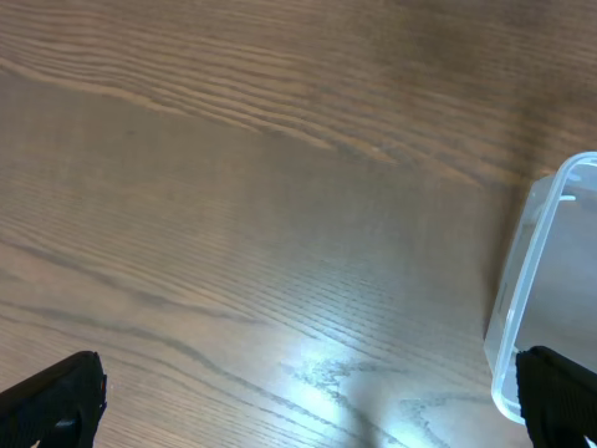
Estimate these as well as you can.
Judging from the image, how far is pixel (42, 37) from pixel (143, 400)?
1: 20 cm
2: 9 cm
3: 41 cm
3: 41 cm
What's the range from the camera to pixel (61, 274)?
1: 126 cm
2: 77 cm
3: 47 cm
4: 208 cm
3: 47 cm
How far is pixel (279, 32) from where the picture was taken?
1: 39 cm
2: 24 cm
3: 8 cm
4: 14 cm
1: 39 cm
